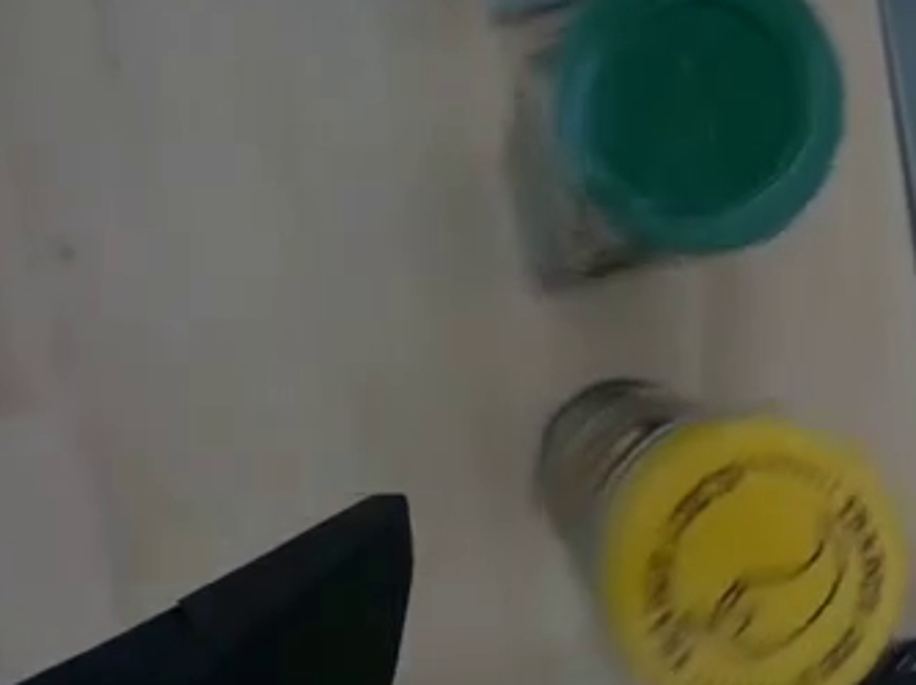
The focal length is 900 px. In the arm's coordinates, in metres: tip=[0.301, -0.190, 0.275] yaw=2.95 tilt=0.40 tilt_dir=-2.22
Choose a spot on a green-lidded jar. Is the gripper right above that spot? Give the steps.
Green-lidded jar: at (689, 103)
Going straight down, the gripper lands at: (630, 499)
Error right in the picture ~ 0.008 m
Error up in the picture ~ 0.060 m
Picture right, in the arm's axes = (cos(yaw), sin(yaw)) = (cos(2.95), sin(2.95)) = (-0.982, 0.190)
Picture up, in the arm's axes = (-sin(yaw), cos(yaw)) = (-0.190, -0.982)
Move = error right * picture right + error up * picture up = 0.008 * (-0.982, 0.190) + 0.060 * (-0.190, -0.982) = (-0.019, -0.057) m
New position = tip + move = (0.301, -0.190) + (-0.019, -0.057) = (0.282, -0.247) m
Length of the move = sqrt((-0.019)**2 + (-0.057)**2) = 0.060 m
Lined up (within 0.02 m)? 0.060 >= 0.02, so no
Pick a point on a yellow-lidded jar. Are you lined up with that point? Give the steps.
Yellow-lidded jar: at (752, 565)
Going straight down, the gripper lands at: (630, 499)
Error right in the picture ~ 0.019 m
Error up in the picture ~ -0.010 m
Picture right, in the arm's axes = (cos(yaw), sin(yaw)) = (cos(2.95), sin(2.95)) = (-0.982, 0.190)
Picture up, in the arm's axes = (-sin(yaw), cos(yaw)) = (-0.190, -0.982)
Move = error right * picture right + error up * picture up = 0.019 * (-0.982, 0.190) + (-0.010) * (-0.190, -0.982) = (-0.017, 0.013) m
New position = tip + move = (0.301, -0.190) + (-0.017, 0.013) = (0.284, -0.177) m
Length of the move = sqrt((-0.017)**2 + 0.013**2) = 0.021 m
Lined up (within 0.02 m)? 0.021 >= 0.02, so no
